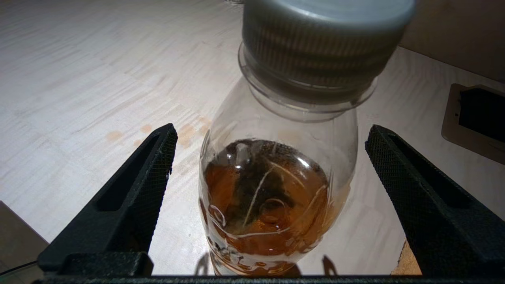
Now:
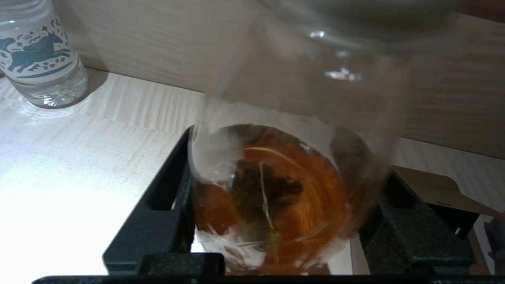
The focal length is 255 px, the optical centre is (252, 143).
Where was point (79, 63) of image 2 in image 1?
out of view
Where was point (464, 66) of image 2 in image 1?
out of view
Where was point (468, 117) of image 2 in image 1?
out of view
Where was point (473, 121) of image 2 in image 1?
out of view
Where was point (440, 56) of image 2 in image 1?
out of view
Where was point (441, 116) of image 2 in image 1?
out of view
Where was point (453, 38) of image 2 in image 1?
out of view
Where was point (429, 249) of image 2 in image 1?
on the gripper
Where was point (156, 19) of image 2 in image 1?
out of view
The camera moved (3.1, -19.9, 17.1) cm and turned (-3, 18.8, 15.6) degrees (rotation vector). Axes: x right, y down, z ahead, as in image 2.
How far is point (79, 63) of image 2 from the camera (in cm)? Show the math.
In image 1: out of view, so can't triangulate
Estimated depth ≈ 26.5 cm
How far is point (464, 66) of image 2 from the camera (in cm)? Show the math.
In image 1: out of view, so can't triangulate
Estimated depth ≈ 23.1 cm
